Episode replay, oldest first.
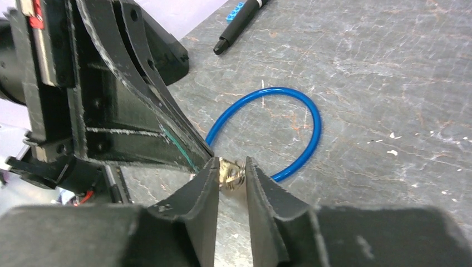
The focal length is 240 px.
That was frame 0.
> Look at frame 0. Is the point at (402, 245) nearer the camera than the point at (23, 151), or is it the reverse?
the point at (402, 245)
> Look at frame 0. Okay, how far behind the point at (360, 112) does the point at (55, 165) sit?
5.7 centimetres
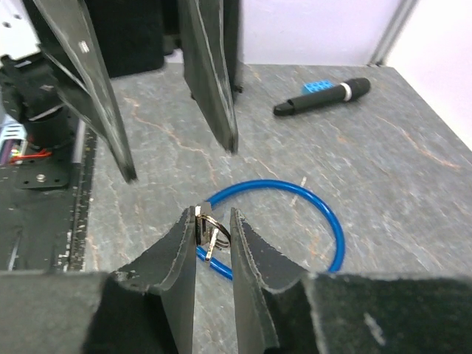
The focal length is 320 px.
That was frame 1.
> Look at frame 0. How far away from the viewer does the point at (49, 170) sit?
39.5 centimetres
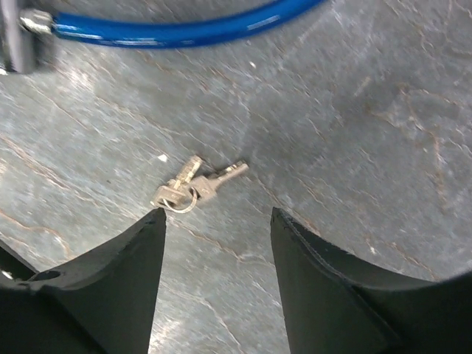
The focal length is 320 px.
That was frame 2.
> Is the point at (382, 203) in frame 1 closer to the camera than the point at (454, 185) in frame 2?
no
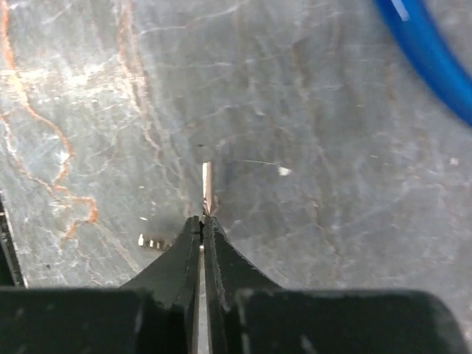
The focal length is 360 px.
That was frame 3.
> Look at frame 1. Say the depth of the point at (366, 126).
64.6 centimetres
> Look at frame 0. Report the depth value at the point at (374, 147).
31.6 centimetres
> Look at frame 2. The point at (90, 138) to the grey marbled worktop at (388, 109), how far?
17.1 centimetres
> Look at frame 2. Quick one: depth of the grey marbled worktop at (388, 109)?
18.2 centimetres
